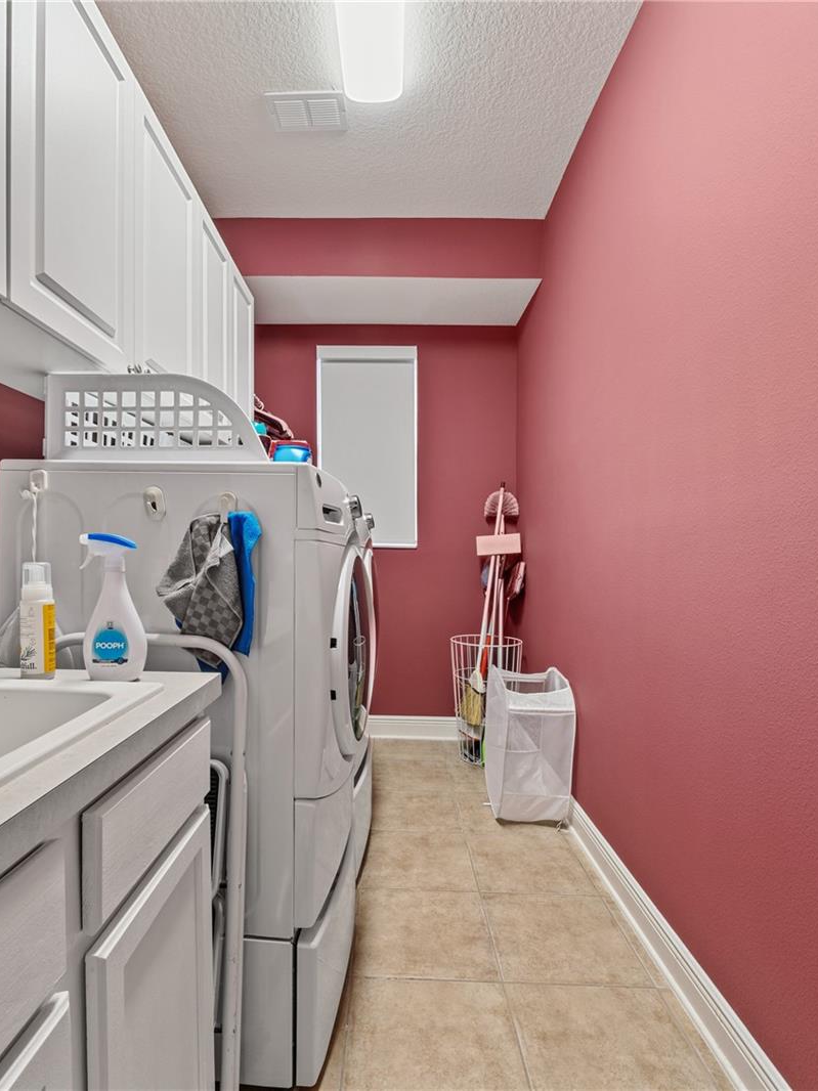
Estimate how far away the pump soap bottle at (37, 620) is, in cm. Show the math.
Opposite edges: (37, 561), (37, 677)
Actual size ≈ 19.3 cm
Size in the image = 677 − 561 = 116 px
Focal length ≈ 630 px
Distance = focal length × actual size ÷ size in the image = 630 × 19.3 ÷ 116 = 104.8 cm
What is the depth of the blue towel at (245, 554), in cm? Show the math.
Opposite edges: (244, 510), (249, 653)
Actual size ≈ 28.1 cm
Size in the image = √((249 − 244)² + (653 − 510)²) = 143 px
Distance = focal length × actual size ÷ size in the image = 630 × 28.1 ÷ 143 = 123.8 cm
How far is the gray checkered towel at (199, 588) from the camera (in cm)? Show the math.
Opposite edges: (212, 513), (227, 648)
Actual size ≈ 26.0 cm
Size in the image = √((227 − 212)² + (648 − 513)²) = 136 px
Distance = focal length × actual size ÷ size in the image = 630 × 26.0 ÷ 136 = 120.4 cm
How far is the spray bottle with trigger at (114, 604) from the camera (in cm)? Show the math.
Opposite edges: (112, 534), (116, 681)
Actual size ≈ 24.3 cm
Size in the image = √((116 − 112)² + (681 − 534)²) = 147 px
Distance = focal length × actual size ÷ size in the image = 630 × 24.3 ÷ 147 = 104.1 cm
